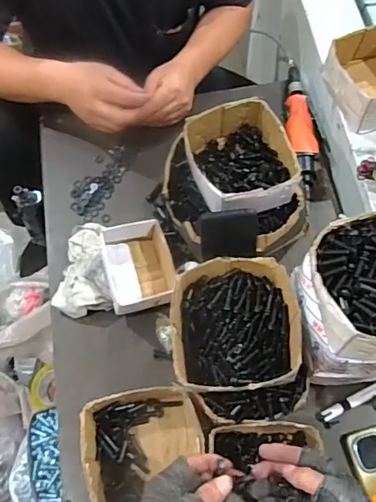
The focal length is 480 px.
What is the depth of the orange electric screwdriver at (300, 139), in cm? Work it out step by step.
Edges: (290, 66), (310, 197)
Physical span parallel to the image plane ≈ 23.3 cm
Span in pixels = √((310 − 290)² + (197 − 66)²) = 133 px
Depth = focal length × physical span / span in pixels = 480 × 23.3 / 133 = 84.1 cm
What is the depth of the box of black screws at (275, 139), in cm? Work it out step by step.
Edges: (223, 104), (259, 213)
Physical span parallel to the image plane ≈ 17.2 cm
Span in pixels = √((259 − 223)² + (213 − 104)²) = 115 px
Depth = focal length × physical span / span in pixels = 480 × 17.2 / 115 = 71.8 cm
